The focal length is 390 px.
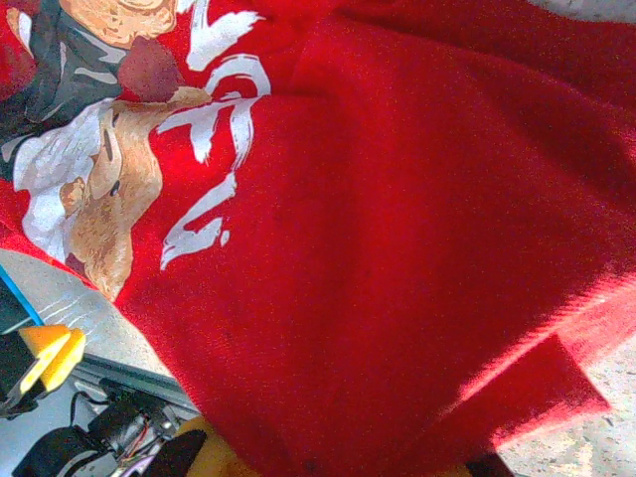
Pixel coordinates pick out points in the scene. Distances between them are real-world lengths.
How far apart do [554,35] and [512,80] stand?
0.064ft

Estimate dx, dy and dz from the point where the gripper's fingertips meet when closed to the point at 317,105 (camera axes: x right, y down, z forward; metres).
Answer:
(-0.002, -0.084, 0.048)

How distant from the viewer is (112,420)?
54.1cm

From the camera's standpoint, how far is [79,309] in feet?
1.71

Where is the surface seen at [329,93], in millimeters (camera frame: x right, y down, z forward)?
(4, -53, 140)

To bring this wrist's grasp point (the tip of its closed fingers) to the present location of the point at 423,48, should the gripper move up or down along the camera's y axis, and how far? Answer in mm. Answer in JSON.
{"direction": "up", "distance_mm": 94}

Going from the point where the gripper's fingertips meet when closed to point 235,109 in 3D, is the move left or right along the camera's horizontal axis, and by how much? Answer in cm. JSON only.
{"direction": "left", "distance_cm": 3.6}

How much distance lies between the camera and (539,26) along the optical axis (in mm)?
113

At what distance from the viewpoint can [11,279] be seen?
69.4cm

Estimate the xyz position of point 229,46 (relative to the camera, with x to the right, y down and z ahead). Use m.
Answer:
(-0.042, -0.091, 0.178)

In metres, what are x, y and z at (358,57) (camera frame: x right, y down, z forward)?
(0.013, -0.061, 0.127)

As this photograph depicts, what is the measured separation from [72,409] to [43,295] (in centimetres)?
31.9

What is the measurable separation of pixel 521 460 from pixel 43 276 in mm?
602

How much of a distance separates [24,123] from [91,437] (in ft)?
1.43

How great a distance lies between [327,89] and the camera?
0.14m

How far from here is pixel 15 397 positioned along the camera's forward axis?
1.164ft

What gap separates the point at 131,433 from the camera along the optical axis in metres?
0.54

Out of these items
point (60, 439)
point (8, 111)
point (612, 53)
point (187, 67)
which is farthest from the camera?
point (60, 439)

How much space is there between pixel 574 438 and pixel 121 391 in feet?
1.98

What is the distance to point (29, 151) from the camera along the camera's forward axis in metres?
0.26

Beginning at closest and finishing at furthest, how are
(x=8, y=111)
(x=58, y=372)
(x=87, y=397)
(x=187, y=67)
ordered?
(x=187, y=67) < (x=8, y=111) < (x=58, y=372) < (x=87, y=397)

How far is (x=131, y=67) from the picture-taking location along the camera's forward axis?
21.7 centimetres

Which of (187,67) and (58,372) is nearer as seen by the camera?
(187,67)

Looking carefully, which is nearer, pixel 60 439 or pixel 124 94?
pixel 124 94

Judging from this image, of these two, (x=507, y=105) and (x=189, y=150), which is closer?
(x=507, y=105)

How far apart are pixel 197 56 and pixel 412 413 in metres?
0.19

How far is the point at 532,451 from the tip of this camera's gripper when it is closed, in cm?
18.7
